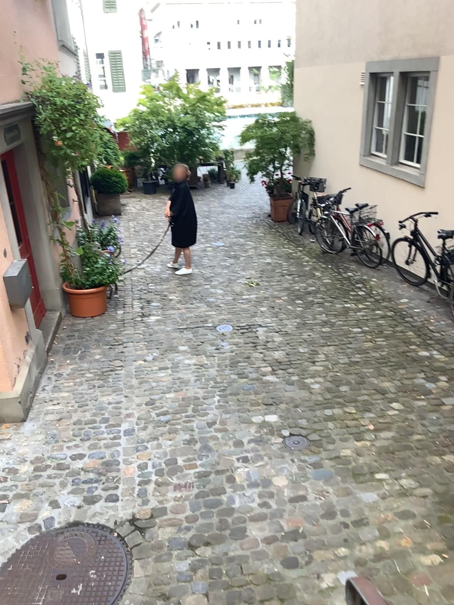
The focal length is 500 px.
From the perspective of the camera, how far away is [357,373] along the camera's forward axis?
451cm

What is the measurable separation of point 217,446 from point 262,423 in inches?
17.0

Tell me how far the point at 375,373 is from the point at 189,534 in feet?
7.66

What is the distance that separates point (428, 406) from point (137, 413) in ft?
7.51

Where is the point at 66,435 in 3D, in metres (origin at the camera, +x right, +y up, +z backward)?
(-1.19, -1.03, -3.75)

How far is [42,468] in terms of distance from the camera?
3418mm

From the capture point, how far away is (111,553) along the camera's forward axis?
9.12 feet

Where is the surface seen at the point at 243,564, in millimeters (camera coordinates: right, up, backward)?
(92, -1417, -2656)

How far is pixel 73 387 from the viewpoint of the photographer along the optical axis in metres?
4.38

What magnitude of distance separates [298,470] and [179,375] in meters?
1.58

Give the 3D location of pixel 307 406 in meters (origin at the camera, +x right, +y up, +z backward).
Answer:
(0.65, -0.88, -4.03)

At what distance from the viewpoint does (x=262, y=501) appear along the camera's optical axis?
3.08 metres

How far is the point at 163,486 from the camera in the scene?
3232 mm

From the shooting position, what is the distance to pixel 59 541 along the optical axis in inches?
113

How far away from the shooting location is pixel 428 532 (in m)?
2.81

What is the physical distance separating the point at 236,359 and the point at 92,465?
1809 mm

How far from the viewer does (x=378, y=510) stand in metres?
2.96
